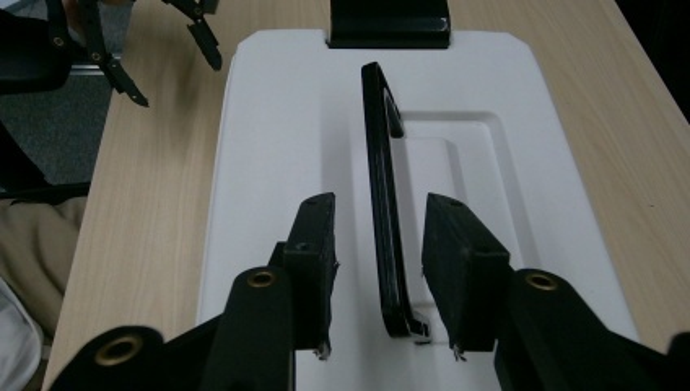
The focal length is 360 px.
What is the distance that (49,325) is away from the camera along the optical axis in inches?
13.80

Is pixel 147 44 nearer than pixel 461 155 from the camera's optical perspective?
No

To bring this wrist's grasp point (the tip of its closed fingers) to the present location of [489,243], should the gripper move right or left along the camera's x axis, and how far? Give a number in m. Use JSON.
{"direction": "right", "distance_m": 0.022}

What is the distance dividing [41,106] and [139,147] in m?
1.111

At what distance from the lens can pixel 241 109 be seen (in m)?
0.189

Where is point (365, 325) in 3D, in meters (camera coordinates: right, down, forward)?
(0.008, 0.053, 0.144)

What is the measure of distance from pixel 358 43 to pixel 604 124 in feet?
1.057

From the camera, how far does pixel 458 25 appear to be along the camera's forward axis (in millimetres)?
430

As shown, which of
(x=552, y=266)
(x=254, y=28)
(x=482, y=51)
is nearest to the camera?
(x=552, y=266)

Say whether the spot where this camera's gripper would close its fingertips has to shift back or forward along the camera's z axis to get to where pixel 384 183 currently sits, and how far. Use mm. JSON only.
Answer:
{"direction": "forward", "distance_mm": 40}

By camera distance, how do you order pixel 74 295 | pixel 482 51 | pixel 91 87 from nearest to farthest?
1. pixel 482 51
2. pixel 74 295
3. pixel 91 87

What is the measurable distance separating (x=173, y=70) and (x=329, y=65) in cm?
24.5

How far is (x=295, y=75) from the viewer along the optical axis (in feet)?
0.657

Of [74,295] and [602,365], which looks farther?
[74,295]

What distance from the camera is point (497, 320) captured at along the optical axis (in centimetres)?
7.5

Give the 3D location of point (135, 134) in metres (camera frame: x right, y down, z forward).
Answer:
(-0.200, -0.058, 0.337)

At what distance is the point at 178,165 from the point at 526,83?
0.288 metres

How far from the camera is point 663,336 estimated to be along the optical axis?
288 millimetres

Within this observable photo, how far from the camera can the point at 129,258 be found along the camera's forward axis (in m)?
0.289

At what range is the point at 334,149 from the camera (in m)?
0.181

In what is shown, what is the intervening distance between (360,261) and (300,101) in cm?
9.4

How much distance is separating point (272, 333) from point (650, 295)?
374mm

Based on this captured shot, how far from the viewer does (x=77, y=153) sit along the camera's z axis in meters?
1.044

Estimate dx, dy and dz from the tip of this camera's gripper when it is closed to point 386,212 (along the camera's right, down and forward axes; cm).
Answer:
(0.8, 0.1, 3.3)

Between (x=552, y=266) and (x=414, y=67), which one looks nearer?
(x=552, y=266)

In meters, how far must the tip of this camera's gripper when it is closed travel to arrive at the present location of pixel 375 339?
0.059

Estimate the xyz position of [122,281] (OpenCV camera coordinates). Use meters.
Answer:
(-0.178, 0.069, 0.282)
